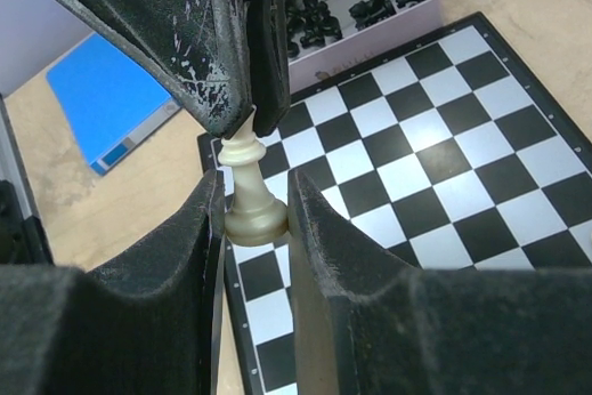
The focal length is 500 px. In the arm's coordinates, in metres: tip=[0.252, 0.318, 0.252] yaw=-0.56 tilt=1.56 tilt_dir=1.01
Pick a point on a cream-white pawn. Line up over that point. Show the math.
Cream-white pawn: at (258, 211)
Spot straight below the gripper: (257, 179)
Offset right in the picture ≈ 0.002 m
Offset up in the picture ≈ -0.015 m
Picture right, in the arm's axes = (cos(yaw), sin(yaw)) = (cos(-0.56), sin(-0.56)) = (0.847, -0.531)
Picture up, in the arm's axes = (-sin(yaw), cos(yaw)) = (0.531, 0.847)
Move = offset right × picture right + offset up × picture up = 0.002 × (0.847, -0.531) + (-0.015) × (0.531, 0.847) = (-0.006, -0.014) m
Target = tip + move = (0.252, 0.318) + (-0.006, -0.014) = (0.246, 0.304) m
Distance to move = √((-0.006)² + (-0.014)²) = 0.015 m
Already lined up (within 0.02 m)? 0.015 < 0.02, so yes
